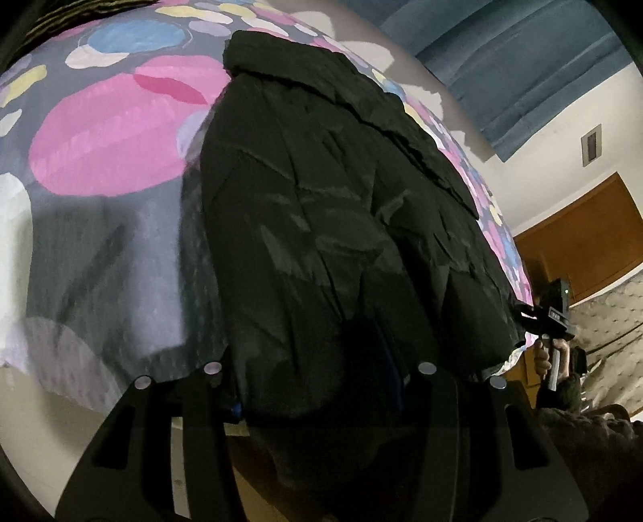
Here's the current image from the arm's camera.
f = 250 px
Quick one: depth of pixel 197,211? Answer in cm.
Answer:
13.4 cm or so.
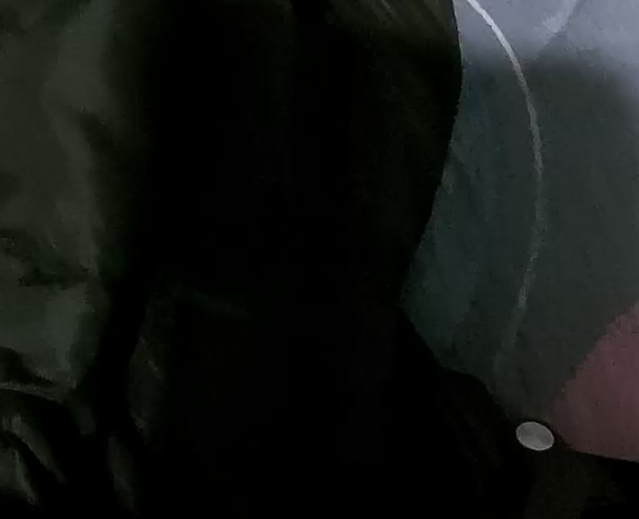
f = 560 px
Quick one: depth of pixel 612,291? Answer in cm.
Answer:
10.0 cm or so.
